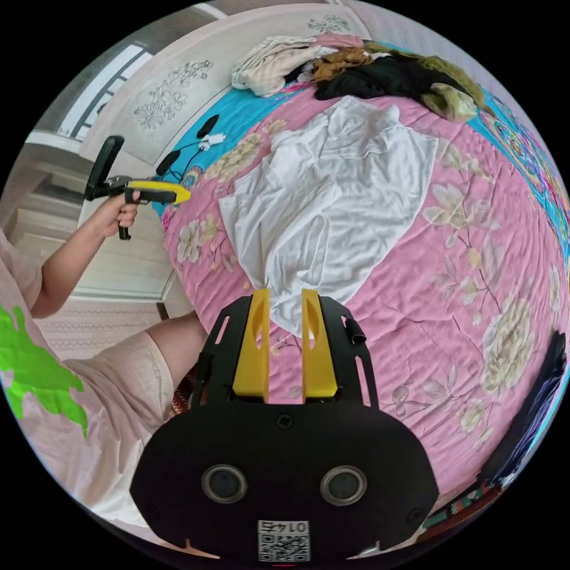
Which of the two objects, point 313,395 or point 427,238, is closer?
point 313,395

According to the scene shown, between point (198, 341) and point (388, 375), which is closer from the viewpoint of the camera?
point (388, 375)

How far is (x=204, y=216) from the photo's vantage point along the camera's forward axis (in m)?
0.376

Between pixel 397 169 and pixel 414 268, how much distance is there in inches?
7.23

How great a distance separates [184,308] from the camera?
1430 millimetres

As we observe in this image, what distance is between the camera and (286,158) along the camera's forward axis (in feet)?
0.979

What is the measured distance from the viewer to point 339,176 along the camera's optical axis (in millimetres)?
251

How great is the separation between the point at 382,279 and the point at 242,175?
15.13 inches

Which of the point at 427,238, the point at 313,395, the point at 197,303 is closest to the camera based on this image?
the point at 313,395

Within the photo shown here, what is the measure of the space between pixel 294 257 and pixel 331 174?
17.5 cm

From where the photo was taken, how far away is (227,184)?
357mm

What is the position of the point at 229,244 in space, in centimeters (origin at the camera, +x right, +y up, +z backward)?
(-11.9, 9.8, -33.5)

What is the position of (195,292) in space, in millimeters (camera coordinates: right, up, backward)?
(-233, -3, -395)

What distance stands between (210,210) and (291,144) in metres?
0.253

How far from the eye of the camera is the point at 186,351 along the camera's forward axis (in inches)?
15.66

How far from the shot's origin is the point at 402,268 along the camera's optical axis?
213mm

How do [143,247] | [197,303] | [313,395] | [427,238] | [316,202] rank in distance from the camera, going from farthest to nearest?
[143,247] > [197,303] > [316,202] > [427,238] > [313,395]

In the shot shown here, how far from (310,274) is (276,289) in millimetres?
62

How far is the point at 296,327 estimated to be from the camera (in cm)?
26.4

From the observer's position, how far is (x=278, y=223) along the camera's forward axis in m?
0.289

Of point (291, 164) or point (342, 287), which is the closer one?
point (342, 287)

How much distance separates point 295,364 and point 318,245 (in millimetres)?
205

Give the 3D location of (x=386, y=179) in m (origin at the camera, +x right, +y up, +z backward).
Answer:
(0.175, 0.193, -0.219)
